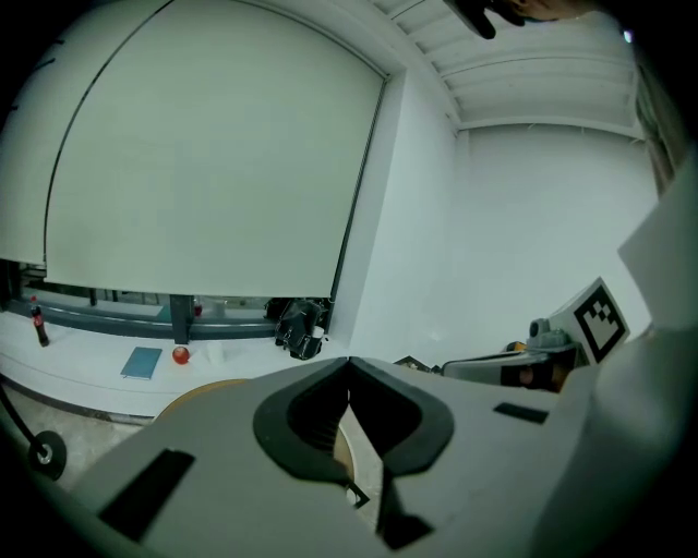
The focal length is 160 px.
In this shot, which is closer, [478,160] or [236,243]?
[236,243]

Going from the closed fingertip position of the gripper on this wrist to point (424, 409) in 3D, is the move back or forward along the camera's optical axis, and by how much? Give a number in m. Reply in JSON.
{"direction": "back", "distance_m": 0.061}

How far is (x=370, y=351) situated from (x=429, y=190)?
134.0 centimetres

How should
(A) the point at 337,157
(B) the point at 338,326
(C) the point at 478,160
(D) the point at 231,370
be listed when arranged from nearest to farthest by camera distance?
1. (D) the point at 231,370
2. (A) the point at 337,157
3. (B) the point at 338,326
4. (C) the point at 478,160

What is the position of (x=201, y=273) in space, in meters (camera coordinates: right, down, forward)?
(-0.680, -0.026, 0.610)

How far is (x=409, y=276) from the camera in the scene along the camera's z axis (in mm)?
1222

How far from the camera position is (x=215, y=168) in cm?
52.7

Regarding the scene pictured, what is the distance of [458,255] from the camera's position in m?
1.439

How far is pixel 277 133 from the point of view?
24.99 inches

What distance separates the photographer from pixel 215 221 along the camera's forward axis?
0.600 metres

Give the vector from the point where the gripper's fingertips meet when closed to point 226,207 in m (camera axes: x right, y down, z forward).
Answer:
(-0.564, -0.376, 0.503)

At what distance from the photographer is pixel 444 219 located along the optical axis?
141.4 cm

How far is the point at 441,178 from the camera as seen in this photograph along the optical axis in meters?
1.238

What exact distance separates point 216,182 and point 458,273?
190.5 centimetres

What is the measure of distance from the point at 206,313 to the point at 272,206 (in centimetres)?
91.2

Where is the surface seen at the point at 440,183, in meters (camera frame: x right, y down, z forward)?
(0.805, -0.845, 1.239)

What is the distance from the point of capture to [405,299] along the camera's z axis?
126.9cm

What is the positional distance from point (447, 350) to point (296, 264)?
5.267 ft

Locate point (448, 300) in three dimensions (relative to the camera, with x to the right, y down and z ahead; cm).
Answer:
(98.8, 21.6, 148.8)

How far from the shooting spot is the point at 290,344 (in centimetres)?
83.8

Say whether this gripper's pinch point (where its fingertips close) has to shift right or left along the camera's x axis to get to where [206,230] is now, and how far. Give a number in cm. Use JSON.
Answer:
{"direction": "left", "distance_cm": 64.2}

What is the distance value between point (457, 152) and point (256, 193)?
2.045m

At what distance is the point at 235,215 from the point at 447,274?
1757 millimetres

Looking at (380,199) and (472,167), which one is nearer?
(380,199)

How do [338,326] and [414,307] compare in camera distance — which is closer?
[338,326]

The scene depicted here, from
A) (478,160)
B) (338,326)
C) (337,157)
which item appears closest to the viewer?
(337,157)

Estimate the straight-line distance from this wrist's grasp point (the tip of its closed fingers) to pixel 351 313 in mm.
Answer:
918
